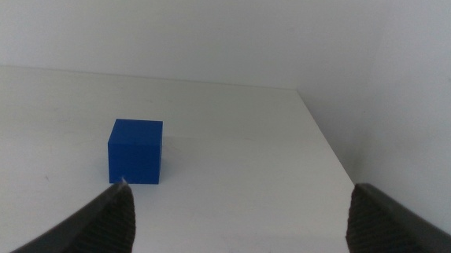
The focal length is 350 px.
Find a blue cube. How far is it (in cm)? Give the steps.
Position in the image: (137, 151)
Edge pixels: (133, 183), (136, 119)
Apparent size = √((136 − 133)² + (183 − 119)²) = 64 px
True size ≈ 7.2 cm
Distance = focal length × true size ÷ apparent size = 350 × 7.2 ÷ 64 = 39.4 cm
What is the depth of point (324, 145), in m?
0.509
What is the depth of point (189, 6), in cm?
59.4
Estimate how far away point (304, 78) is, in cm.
65.9
